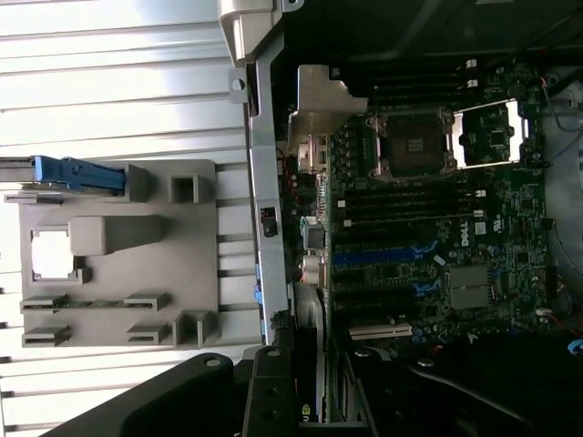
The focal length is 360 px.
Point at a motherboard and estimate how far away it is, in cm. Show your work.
Pixel: (435, 250)
Edge pixels: (424, 106), (449, 340)
Size in pixels = √((449 - 424)² + (340 - 106)²) = 235 px
Actual size ≈ 25.7 cm
Depth = focal length × actual size / size in pixels = 360 × 25.7 / 235 = 39.4 cm
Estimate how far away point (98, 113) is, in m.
0.399
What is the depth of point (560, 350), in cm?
34.5
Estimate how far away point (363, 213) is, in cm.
38.2
